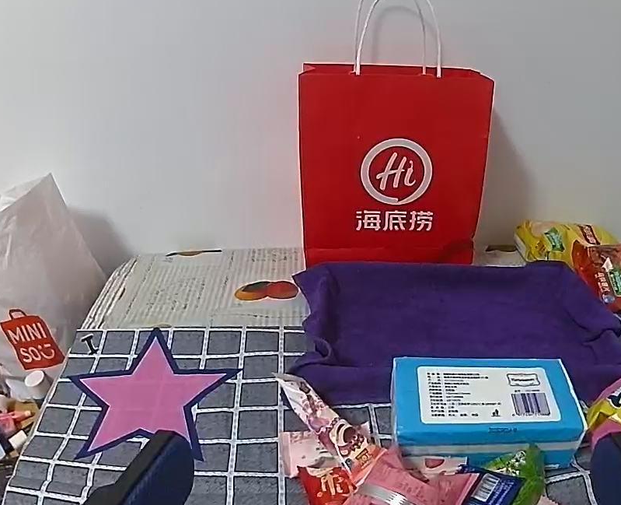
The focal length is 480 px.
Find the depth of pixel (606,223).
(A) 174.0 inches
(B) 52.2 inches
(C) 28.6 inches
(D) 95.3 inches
(C) 28.6 inches

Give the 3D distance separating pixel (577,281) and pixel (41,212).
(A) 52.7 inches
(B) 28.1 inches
(B) 28.1 inches

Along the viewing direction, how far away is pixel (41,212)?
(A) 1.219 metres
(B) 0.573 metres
(B) 0.573 metres

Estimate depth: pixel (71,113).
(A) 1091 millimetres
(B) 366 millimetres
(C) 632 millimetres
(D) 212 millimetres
(C) 632 millimetres

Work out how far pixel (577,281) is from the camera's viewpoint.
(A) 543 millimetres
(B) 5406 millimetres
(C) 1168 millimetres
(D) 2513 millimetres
(A) 543 millimetres

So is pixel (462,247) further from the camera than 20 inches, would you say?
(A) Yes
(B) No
(A) Yes

